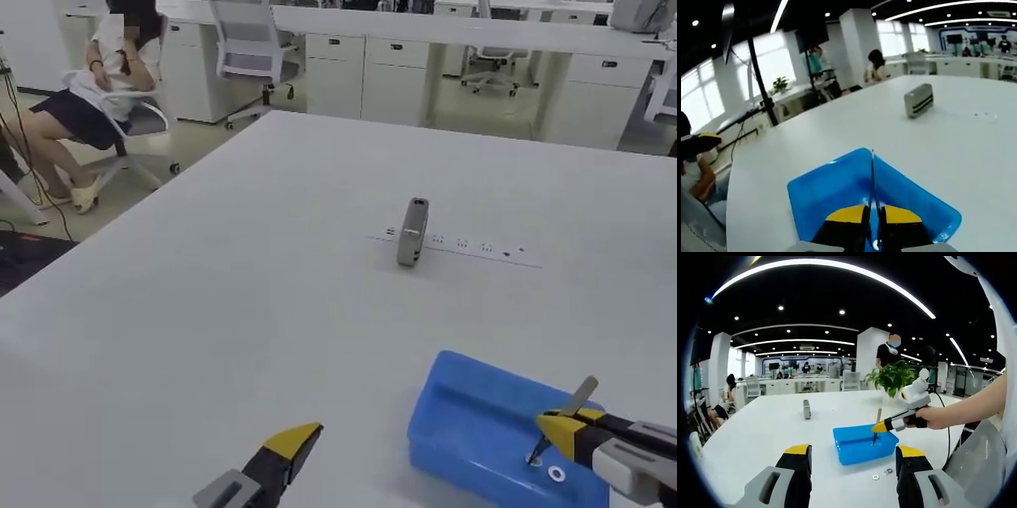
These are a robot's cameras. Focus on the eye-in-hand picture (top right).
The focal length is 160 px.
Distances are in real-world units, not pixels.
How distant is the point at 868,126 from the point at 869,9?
4551 millimetres

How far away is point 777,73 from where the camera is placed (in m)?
3.907

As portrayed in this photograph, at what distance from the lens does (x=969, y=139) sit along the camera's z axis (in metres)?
0.240

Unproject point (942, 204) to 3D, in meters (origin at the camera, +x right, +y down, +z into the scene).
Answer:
(0.075, 0.066, 0.104)

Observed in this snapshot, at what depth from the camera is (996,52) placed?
2.630 metres

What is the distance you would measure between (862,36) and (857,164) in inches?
165.76

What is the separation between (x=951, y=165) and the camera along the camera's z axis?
0.201 meters

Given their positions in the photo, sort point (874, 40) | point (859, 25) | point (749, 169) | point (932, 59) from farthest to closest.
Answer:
point (874, 40) → point (859, 25) → point (932, 59) → point (749, 169)

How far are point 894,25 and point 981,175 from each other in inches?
245.53

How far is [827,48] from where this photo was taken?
4.351m

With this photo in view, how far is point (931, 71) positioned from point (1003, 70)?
233.1 centimetres

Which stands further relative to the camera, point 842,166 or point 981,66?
point 981,66

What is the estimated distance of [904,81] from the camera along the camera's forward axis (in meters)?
0.880

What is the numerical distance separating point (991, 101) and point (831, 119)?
1.780 ft

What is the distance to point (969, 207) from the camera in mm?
128

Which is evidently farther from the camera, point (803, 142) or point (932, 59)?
point (932, 59)

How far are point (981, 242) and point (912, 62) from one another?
306.6 centimetres

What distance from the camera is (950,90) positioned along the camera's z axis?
539 millimetres

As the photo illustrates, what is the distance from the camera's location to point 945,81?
70.9 cm

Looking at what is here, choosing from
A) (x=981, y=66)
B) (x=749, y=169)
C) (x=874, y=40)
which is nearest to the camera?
(x=749, y=169)

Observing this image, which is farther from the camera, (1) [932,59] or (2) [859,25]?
(2) [859,25]

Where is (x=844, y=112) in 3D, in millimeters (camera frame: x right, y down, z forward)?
(-16, -49, 586)

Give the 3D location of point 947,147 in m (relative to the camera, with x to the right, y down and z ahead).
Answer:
(0.173, 0.039, 0.243)
